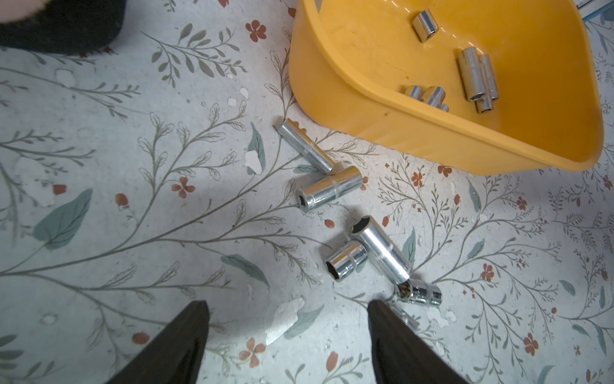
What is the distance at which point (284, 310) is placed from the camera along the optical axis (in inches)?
5.38

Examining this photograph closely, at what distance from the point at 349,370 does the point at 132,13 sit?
263 millimetres

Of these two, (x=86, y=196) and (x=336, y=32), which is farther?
(x=336, y=32)

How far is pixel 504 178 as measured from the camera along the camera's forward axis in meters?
0.212

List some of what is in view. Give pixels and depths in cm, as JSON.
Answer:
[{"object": "vine-printed worktop", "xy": [133, 167], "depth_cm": 12.7}]

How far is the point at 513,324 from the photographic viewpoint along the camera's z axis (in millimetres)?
188

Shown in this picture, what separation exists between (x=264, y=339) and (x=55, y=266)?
0.117 m

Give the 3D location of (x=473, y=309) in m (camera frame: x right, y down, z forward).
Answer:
(0.151, 0.092, 0.177)

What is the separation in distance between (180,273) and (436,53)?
0.279m

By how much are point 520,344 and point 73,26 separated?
0.363 metres

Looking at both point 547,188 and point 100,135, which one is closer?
point 100,135

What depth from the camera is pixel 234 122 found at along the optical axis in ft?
0.484

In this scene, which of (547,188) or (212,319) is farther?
(547,188)

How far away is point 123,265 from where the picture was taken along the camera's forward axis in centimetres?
11.8

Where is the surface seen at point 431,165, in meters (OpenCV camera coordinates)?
(0.123, -0.020, 0.189)

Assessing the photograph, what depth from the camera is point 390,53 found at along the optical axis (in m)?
0.190

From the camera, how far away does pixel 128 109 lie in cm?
13.1

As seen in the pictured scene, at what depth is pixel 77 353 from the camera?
0.351 feet
